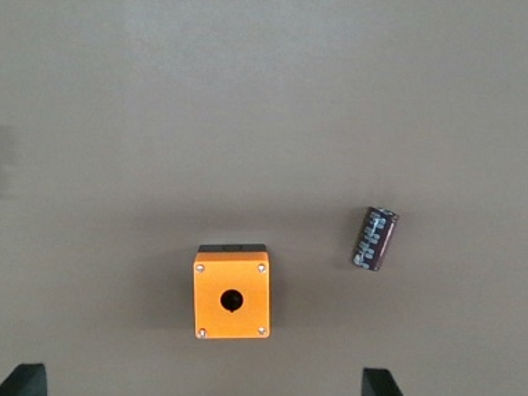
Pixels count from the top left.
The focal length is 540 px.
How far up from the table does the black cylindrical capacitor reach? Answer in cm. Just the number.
2.8
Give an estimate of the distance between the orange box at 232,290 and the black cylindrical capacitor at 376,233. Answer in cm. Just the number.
15.6
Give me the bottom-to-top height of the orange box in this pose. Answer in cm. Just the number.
6.2
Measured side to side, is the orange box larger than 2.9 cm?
yes
